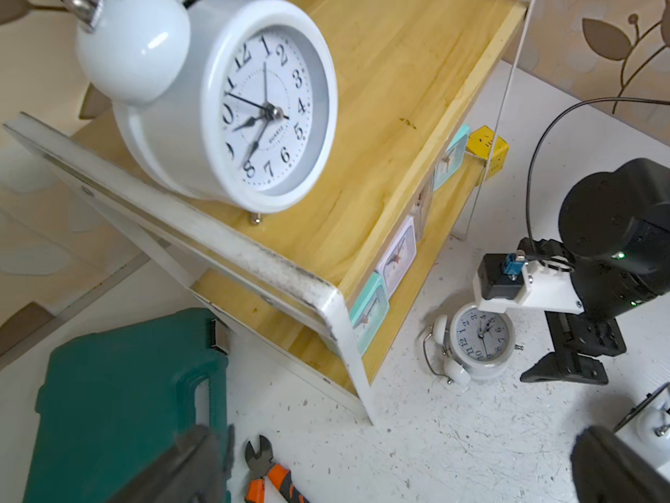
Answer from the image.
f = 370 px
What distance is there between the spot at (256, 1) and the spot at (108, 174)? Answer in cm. roughly 10.7 centimetres
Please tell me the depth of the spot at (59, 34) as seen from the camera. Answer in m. roughly 0.414 metres
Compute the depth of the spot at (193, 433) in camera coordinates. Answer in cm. roughly 9.6 centimetres
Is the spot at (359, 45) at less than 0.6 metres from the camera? yep
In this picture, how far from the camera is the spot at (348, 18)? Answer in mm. roughly 276 millimetres
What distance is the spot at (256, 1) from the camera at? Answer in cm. roughly 13.5 centimetres
